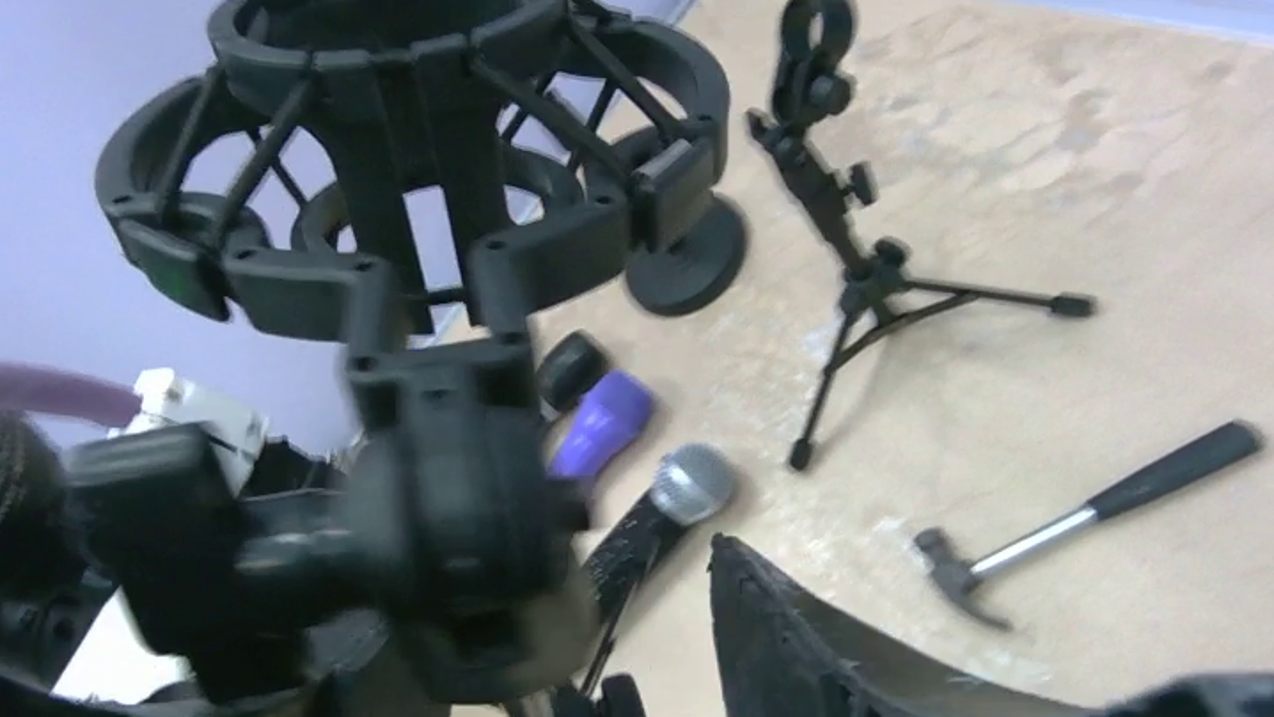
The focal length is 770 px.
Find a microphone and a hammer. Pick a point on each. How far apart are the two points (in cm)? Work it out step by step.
Microphone: at (614, 414), depth ≈ 55.9 cm
Hammer: at (1230, 444), depth ≈ 37.1 cm
Difference in the image plane ≈ 29.6 cm
Depth difference = 55.9 - 37.1 = 18.8 cm
Straight-line distance = √(difference in the image plane² + depth difference²) = √(29.6² + 18.8²) = 35.1 cm
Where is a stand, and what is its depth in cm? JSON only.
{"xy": [813, 86], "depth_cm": 33.1}
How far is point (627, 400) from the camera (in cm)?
56.1
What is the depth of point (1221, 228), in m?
0.418
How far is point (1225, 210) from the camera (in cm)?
42.0
